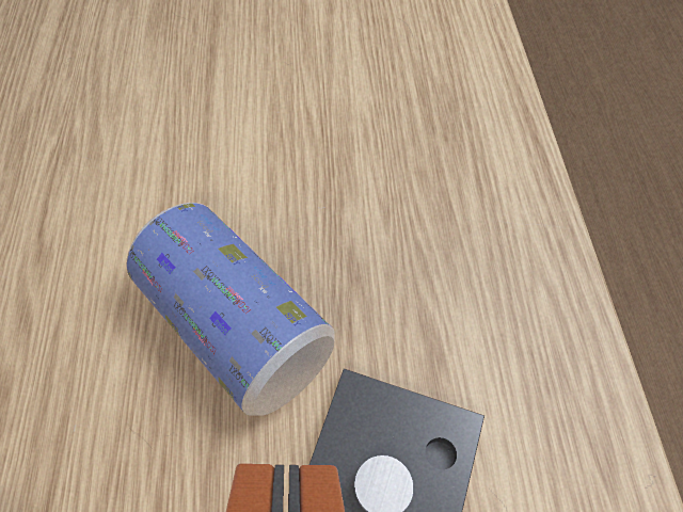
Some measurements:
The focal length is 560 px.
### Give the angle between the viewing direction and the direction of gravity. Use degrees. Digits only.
30

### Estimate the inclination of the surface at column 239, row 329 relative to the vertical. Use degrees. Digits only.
76

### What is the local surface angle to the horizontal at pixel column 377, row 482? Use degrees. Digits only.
0

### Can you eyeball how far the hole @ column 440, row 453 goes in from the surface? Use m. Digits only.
0.01

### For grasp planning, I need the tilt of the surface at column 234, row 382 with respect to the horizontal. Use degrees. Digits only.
57

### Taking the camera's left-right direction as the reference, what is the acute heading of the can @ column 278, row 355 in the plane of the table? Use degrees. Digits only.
46

